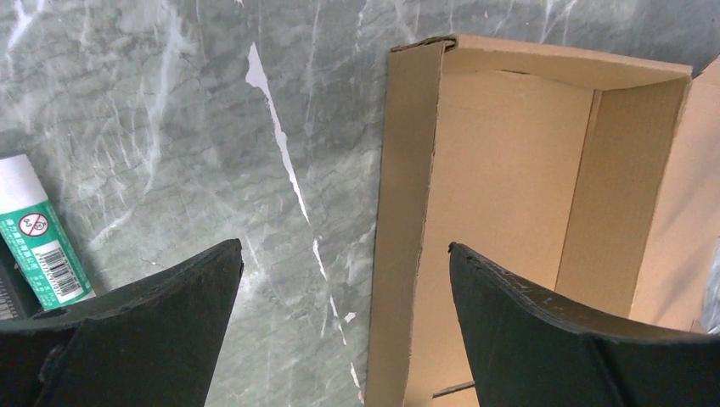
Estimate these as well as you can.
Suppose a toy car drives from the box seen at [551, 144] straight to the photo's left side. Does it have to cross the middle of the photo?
yes
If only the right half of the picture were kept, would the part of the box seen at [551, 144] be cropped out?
no
